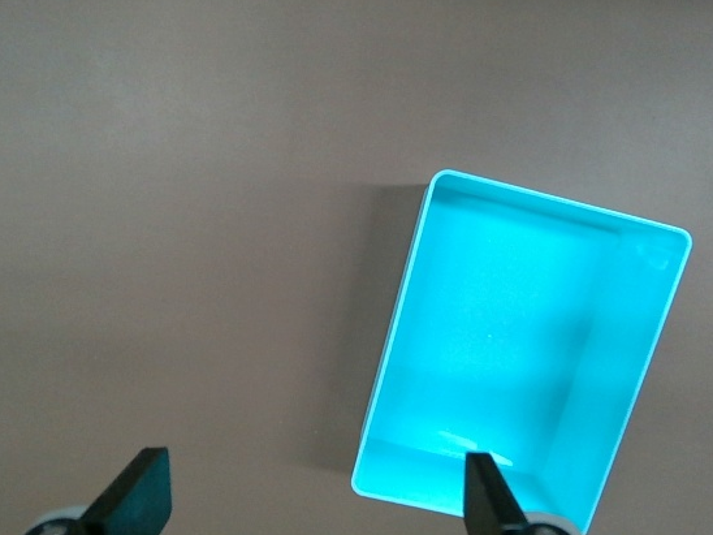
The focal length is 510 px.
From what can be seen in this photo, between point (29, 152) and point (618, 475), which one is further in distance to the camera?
point (618, 475)

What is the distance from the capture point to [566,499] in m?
0.526

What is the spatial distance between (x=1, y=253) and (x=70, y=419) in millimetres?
205

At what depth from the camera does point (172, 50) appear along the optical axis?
0.521m

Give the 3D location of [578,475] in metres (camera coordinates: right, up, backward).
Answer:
(0.231, -0.217, -0.517)

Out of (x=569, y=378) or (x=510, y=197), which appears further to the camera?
(x=569, y=378)

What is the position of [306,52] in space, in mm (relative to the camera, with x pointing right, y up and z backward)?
(-51, 221, -521)

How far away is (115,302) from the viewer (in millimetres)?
560

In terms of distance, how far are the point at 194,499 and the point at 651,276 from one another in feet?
1.837

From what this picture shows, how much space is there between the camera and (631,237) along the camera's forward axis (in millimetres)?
522

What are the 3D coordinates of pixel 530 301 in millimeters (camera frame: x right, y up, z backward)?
(193, -38, -559)

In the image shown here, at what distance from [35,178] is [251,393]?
332 mm

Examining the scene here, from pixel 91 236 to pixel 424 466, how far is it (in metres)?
0.449

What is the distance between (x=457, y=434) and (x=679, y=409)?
0.850ft

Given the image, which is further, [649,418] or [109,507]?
[649,418]

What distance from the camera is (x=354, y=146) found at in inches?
21.05

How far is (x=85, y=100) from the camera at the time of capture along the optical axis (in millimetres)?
528

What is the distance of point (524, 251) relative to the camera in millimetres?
551

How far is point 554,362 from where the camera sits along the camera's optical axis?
0.568 m

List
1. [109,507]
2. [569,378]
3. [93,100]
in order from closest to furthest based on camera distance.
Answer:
[109,507]
[93,100]
[569,378]

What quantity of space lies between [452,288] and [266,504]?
0.340m

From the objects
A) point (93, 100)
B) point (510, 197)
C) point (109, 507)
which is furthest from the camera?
point (93, 100)

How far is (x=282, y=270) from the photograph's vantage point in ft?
1.817
